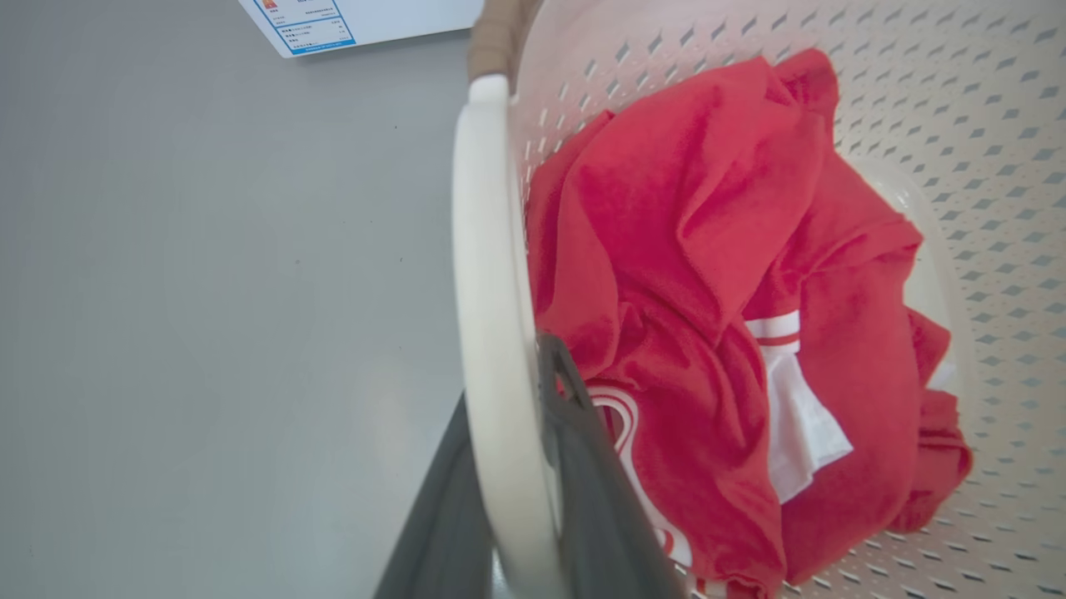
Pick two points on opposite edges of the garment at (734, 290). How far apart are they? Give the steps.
Real size ≈ 19.7 cm
Opposite edges: (635, 102), (863, 537)
Size in pixels = √((863 - 635)² + (537 - 102)²) = 491 px
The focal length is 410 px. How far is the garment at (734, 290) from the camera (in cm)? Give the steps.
Distance from the camera = focal length × real size / size in pixels = 410 × 19.7 / 491 = 16.5 cm
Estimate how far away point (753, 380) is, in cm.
15.9
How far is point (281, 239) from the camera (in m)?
0.343
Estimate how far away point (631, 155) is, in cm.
15.7
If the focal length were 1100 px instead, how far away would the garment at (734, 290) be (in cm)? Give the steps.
Distance from the camera = focal length × real size / size in pixels = 1100 × 19.7 / 491 = 44.1 cm
